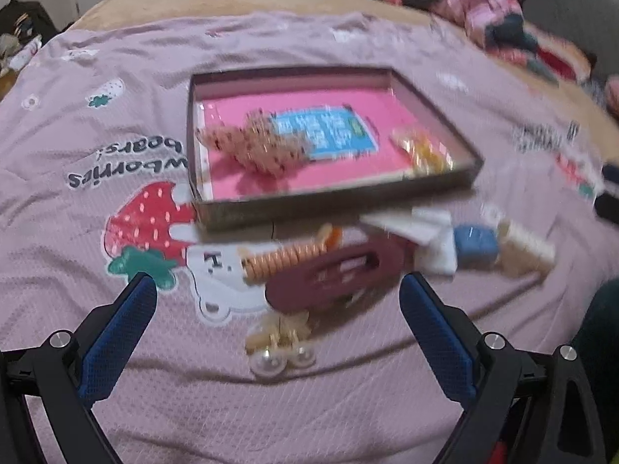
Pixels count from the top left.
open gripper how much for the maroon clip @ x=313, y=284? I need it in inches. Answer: 1.3 in
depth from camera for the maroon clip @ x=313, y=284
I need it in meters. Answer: The camera is 0.189 m from the maroon clip @ x=313, y=284.
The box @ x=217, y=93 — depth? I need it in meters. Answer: That's 0.392 m.
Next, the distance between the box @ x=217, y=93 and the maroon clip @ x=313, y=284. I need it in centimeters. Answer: Around 29.8 cm, point to point.
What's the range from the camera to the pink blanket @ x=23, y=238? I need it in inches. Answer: Close to 8.7 in.
